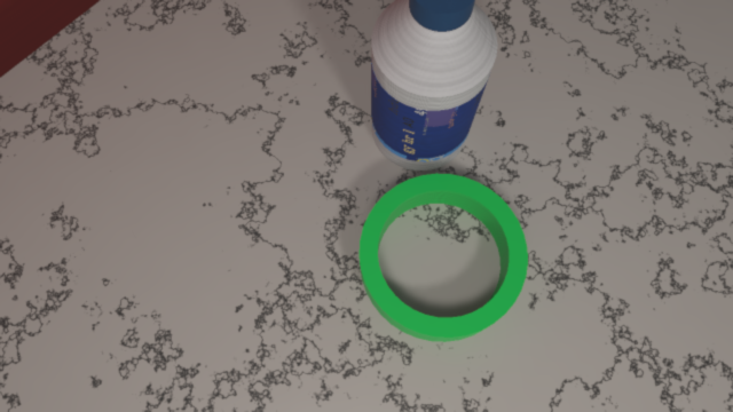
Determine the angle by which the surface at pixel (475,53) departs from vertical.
approximately 36 deg
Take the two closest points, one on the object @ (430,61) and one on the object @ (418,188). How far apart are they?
approximately 12 millimetres
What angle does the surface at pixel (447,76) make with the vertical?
approximately 36 deg
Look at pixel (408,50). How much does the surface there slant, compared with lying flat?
approximately 54 deg
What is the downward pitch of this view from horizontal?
approximately 71 deg
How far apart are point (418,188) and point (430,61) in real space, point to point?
approximately 92 millimetres
